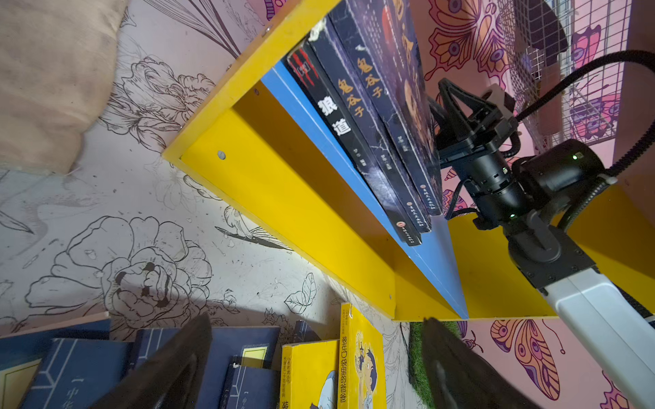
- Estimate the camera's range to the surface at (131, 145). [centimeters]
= 19.8
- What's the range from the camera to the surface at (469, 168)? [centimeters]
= 30.9
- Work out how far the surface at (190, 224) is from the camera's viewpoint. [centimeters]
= 21.8
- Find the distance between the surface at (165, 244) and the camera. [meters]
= 0.196
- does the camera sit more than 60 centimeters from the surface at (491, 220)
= no
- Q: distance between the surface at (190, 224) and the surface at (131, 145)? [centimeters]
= 8.0
